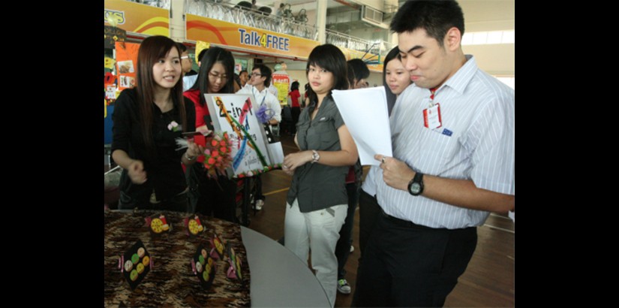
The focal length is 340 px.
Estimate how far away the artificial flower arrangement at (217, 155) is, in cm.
153.6
